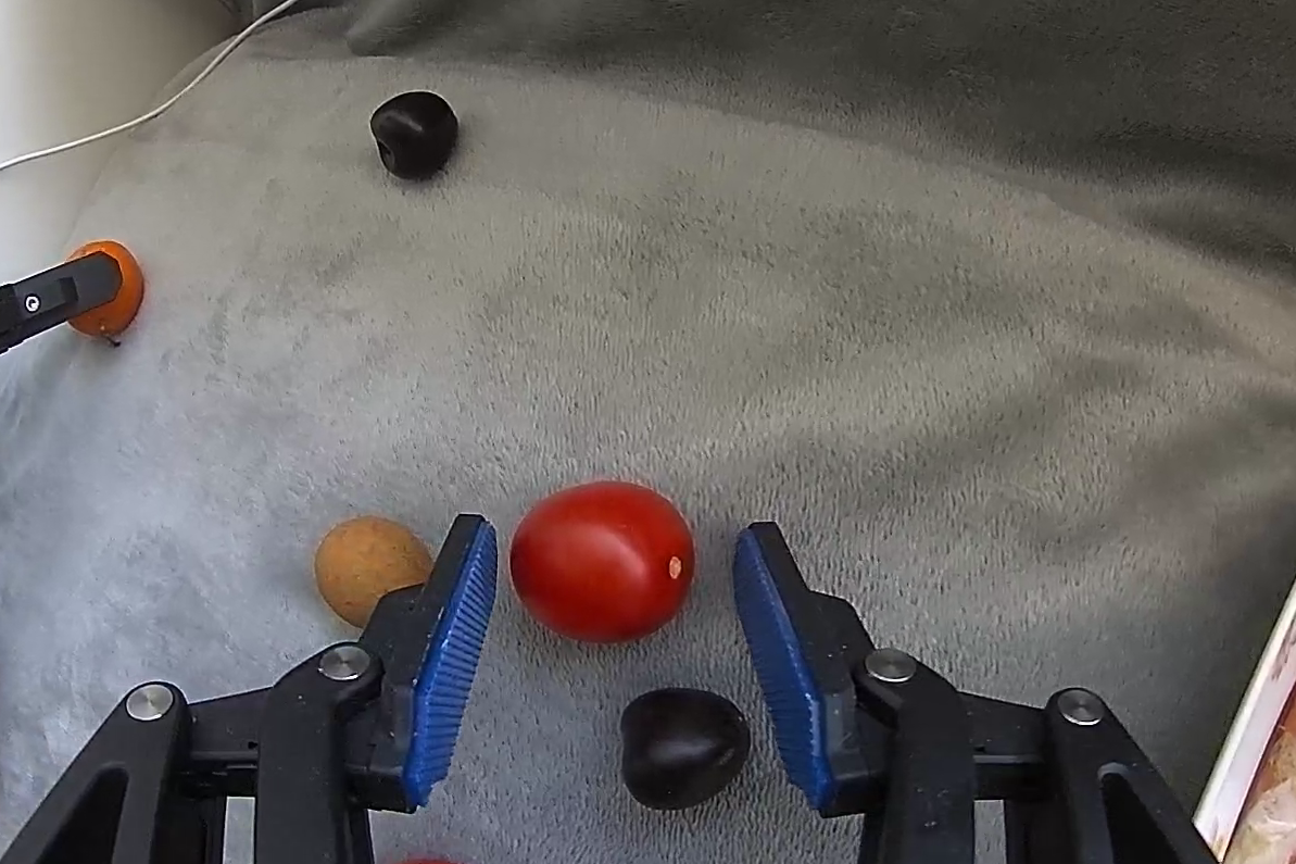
**what depth is the cherry tomato at pixel (600, 561) at
Answer in m.**
Roughly 0.107 meters

**open gripper how much for the cherry tomato at pixel (600, 561)? Answer in m.**
Roughly 0.033 meters

**Report the point-to-point distance between the cherry tomato at pixel (600, 561) and the grey blanket at pixel (961, 99). Answer in m.**
Roughly 0.148 meters

**Which is the more faraway one, the dark fruit at pixel (684, 742) or the grey blanket?**
The grey blanket

